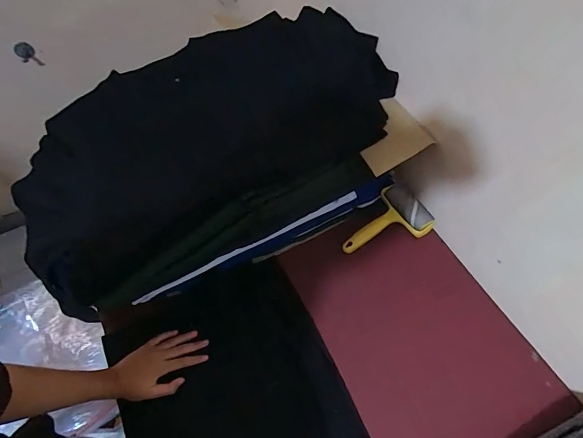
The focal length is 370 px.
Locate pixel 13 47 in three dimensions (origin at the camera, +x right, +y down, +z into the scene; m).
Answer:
(-0.867, -0.535, 1.128)

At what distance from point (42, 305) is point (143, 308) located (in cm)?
43.7

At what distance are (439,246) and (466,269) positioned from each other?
63mm

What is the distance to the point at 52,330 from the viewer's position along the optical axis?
82.4 centimetres

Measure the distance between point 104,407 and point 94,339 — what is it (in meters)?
0.153

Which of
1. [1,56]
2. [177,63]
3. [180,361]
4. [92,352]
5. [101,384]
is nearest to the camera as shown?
[101,384]

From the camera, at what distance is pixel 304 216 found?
0.679 meters

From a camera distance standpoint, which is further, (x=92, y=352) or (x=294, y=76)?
(x=92, y=352)

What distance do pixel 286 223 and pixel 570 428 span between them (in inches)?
20.43

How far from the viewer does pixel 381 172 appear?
621 mm

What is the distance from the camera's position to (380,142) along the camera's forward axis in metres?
0.624

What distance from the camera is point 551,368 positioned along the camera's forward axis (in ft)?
1.973

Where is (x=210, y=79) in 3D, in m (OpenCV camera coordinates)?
(-0.154, -0.263, 0.695)

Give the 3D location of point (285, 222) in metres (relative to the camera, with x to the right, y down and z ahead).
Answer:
(-0.010, 0.007, 0.661)

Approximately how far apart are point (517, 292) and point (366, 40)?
0.513 metres

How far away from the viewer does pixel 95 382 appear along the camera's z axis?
1.770 ft

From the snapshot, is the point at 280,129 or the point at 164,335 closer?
the point at 164,335

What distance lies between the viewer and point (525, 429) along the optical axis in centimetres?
56.5

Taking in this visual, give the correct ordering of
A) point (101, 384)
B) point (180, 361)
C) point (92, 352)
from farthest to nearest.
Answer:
point (92, 352)
point (180, 361)
point (101, 384)

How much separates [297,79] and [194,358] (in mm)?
545

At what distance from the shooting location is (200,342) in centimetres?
62.8

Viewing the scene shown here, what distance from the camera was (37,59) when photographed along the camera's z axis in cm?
117.5

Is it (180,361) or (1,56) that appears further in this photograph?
(1,56)
